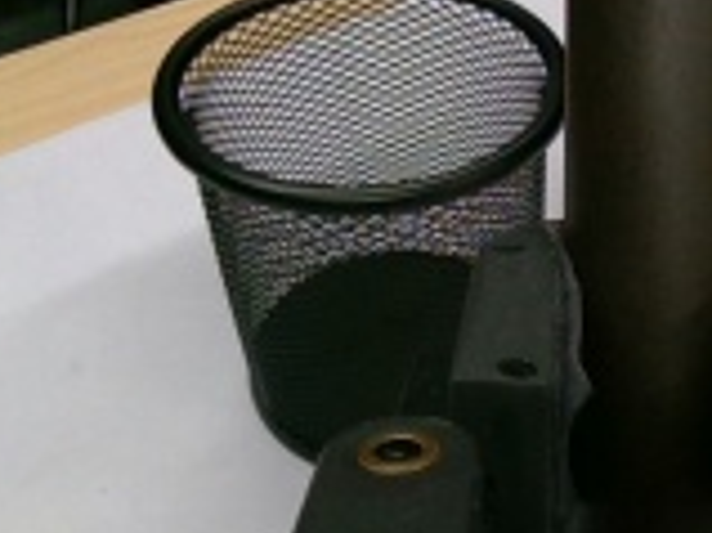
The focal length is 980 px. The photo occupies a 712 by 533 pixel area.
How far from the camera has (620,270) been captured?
0.296ft

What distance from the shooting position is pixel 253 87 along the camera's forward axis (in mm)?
256

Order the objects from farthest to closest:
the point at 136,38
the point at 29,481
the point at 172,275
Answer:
the point at 136,38 > the point at 172,275 > the point at 29,481

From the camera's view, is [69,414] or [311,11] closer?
[311,11]

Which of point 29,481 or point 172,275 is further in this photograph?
point 172,275

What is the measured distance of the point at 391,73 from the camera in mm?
262

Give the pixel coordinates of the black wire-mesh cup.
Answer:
(360,194)

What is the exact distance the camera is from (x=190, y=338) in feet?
1.004

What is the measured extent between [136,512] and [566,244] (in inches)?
7.66

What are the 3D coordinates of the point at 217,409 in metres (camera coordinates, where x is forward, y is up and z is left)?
(0.285, -0.040, 0.037)

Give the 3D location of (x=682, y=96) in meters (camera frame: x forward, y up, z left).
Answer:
(0.083, 0.015, -0.029)

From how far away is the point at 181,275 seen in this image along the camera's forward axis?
12.86 inches

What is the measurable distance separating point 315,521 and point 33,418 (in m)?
0.240

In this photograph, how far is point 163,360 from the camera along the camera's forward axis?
0.988 feet

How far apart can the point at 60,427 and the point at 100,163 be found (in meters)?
0.117

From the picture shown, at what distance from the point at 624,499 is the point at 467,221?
11.3 cm

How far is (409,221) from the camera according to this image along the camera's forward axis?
0.647 feet

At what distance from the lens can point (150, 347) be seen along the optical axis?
12.04 inches
